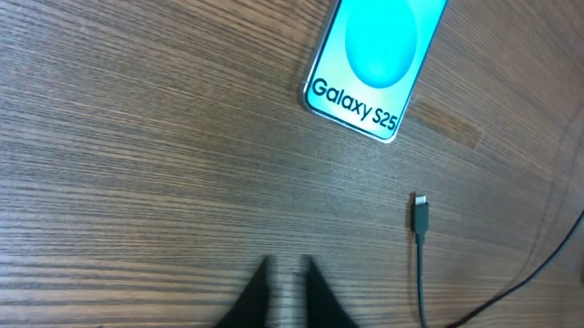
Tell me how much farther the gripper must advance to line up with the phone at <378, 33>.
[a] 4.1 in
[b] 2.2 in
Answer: [a]
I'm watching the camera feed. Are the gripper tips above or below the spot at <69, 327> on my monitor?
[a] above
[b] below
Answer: [a]
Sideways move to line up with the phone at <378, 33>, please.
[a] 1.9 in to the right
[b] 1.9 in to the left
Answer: [a]
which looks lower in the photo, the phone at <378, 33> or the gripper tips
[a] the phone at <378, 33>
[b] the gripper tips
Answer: [b]
